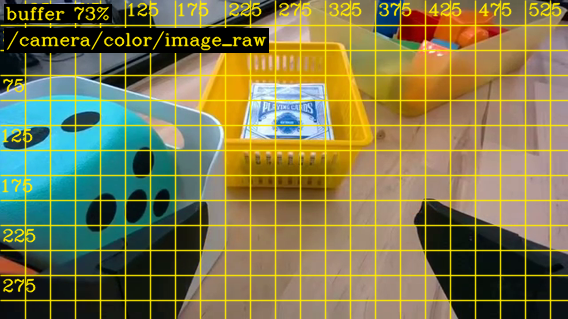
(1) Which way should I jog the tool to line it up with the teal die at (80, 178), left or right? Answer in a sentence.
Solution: Pretty sure it's left.
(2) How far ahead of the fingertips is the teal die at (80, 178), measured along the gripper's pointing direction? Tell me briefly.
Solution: Looks like 0.4 inches.
